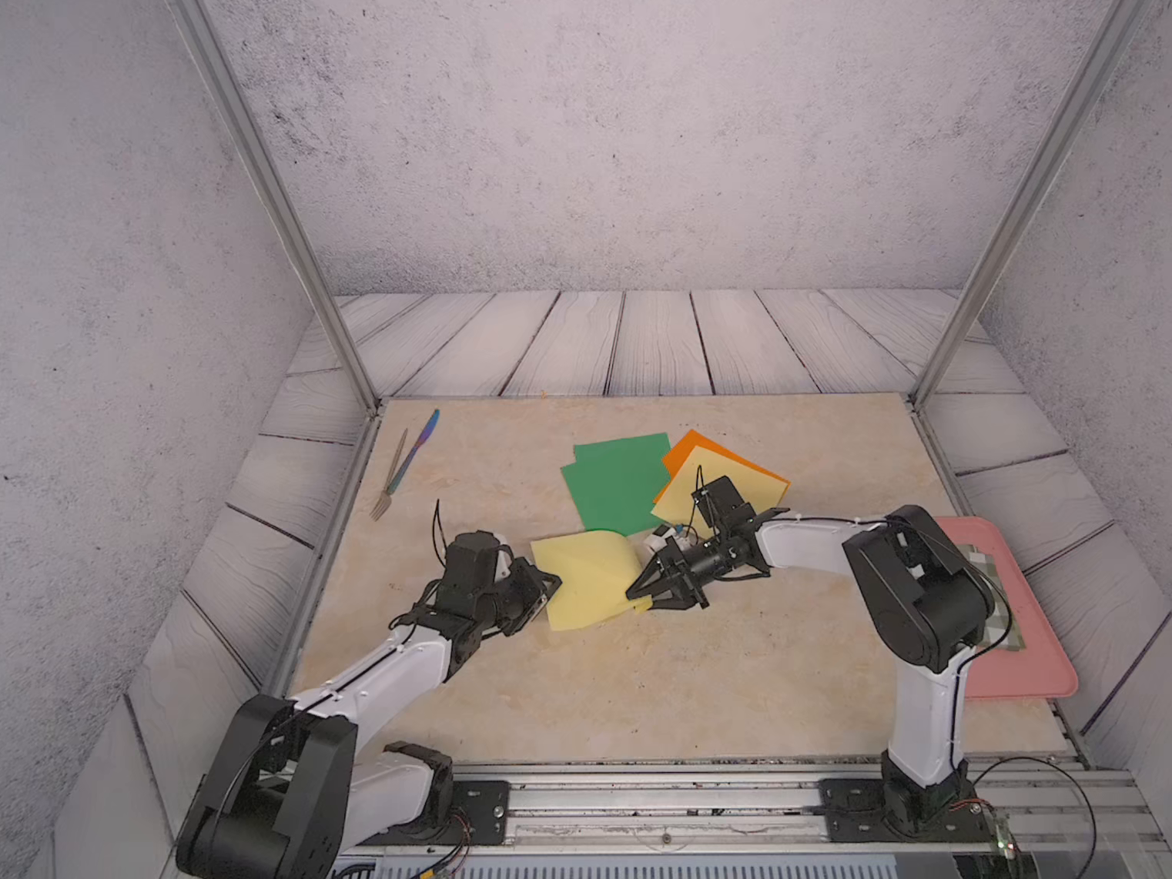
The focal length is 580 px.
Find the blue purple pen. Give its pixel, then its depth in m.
(433, 422), 1.212 m
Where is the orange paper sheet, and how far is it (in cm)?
(674, 460), 114.2 cm
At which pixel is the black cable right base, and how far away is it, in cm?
(983, 769), 75.4 cm
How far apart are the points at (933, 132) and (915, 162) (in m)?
0.044
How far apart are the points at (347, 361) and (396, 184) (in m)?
0.391
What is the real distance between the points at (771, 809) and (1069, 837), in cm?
36.9
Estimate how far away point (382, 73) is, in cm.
81.2
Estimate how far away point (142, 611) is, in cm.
67.2
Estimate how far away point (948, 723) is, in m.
0.590
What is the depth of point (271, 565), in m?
0.921
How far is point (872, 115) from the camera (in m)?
0.854
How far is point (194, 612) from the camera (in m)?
0.753
